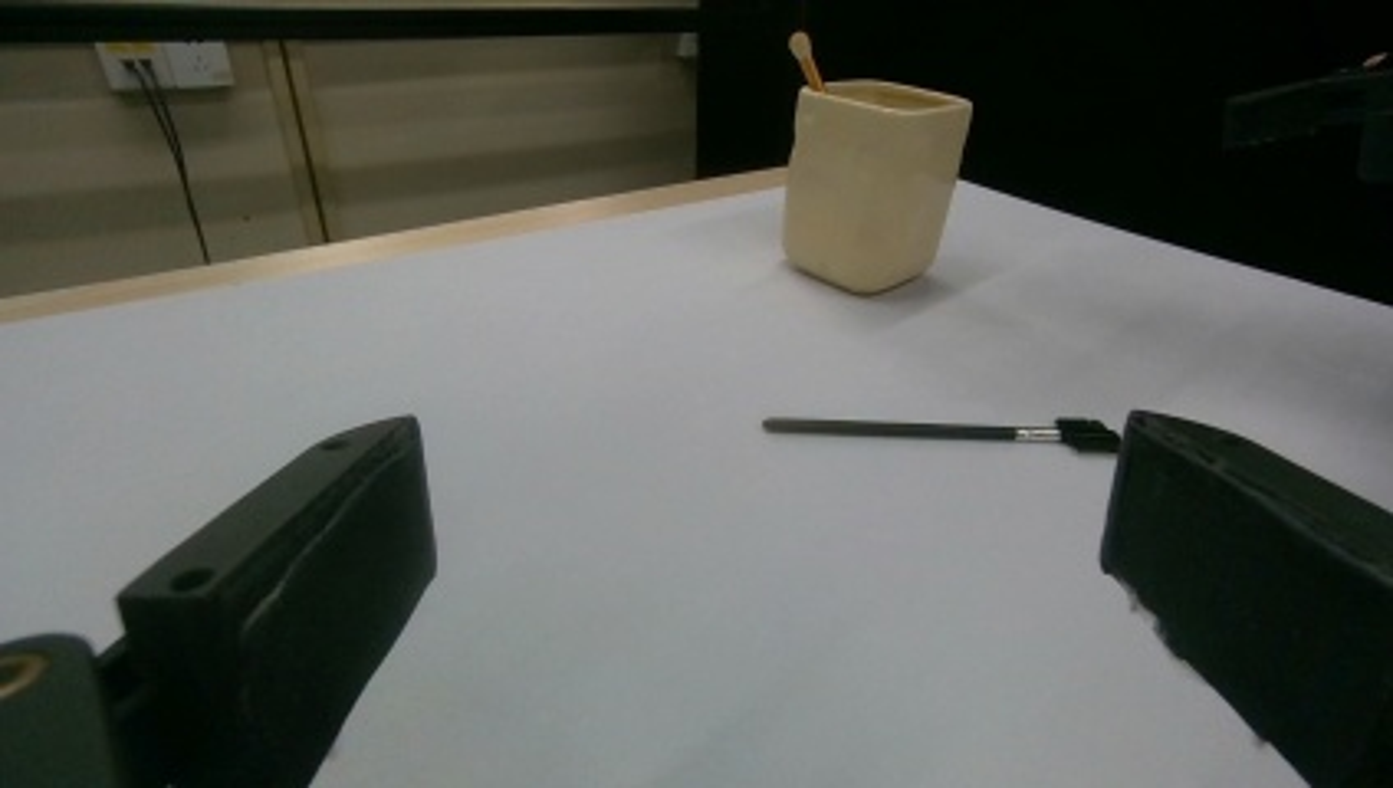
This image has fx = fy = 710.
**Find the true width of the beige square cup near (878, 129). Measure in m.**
To grasp the beige square cup near (878, 129), the gripper must open about 0.096 m.

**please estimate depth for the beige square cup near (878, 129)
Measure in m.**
The camera is separated from the beige square cup near (878, 129) by 0.383 m.

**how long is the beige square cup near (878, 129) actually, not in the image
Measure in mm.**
The true length of the beige square cup near (878, 129), not its pixel size, is 137 mm.

